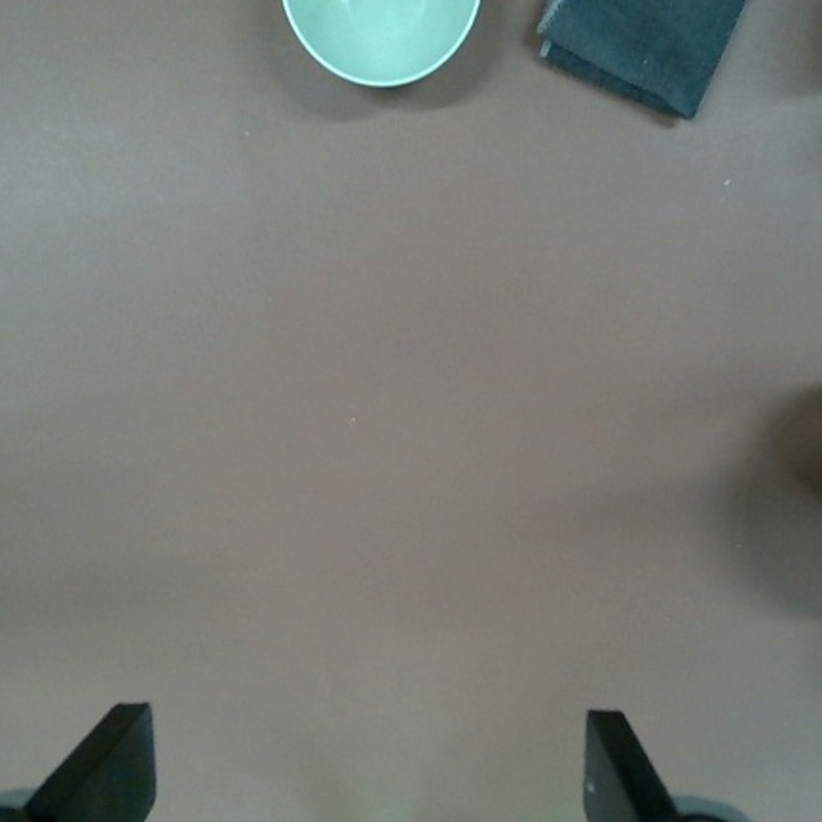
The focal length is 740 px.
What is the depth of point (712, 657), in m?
0.61
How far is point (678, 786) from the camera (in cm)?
65.0
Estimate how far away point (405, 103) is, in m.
0.49
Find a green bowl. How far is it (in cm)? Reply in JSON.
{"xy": [374, 42], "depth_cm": 47.3}
